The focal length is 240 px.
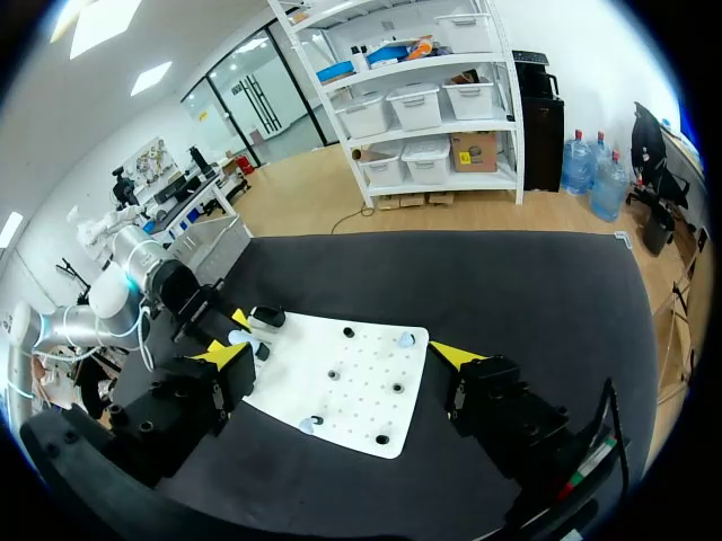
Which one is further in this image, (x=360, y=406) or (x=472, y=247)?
(x=472, y=247)

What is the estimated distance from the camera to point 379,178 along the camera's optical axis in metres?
1.631

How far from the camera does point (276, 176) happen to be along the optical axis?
3312mm

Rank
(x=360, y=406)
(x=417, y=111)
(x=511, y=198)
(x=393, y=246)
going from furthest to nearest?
(x=511, y=198), (x=417, y=111), (x=393, y=246), (x=360, y=406)

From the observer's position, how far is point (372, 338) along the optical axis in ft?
0.939

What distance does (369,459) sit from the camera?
18.9cm

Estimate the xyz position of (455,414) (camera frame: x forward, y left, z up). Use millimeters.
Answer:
(68, -40, -55)

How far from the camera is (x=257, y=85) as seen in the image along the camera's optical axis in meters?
2.793

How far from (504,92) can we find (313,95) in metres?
2.707

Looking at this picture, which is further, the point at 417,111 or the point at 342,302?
the point at 417,111

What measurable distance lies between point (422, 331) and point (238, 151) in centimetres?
484.4

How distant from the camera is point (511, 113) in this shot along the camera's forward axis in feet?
3.536

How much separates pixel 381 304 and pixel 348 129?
1.376m

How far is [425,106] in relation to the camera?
104.0 centimetres

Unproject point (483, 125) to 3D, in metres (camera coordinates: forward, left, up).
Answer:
(1.017, -0.768, 0.774)

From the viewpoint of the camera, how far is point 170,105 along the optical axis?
9.311 ft

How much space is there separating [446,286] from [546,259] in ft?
0.537

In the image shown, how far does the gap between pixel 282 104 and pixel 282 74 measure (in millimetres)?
520

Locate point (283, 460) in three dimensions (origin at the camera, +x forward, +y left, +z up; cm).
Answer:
(21.0, 7.7, -24.3)

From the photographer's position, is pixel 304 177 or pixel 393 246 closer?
pixel 393 246

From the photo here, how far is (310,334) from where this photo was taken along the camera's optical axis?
12.78 inches

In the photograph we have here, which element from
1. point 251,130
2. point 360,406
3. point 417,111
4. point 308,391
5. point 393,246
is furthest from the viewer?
point 251,130

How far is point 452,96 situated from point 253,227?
2236 millimetres
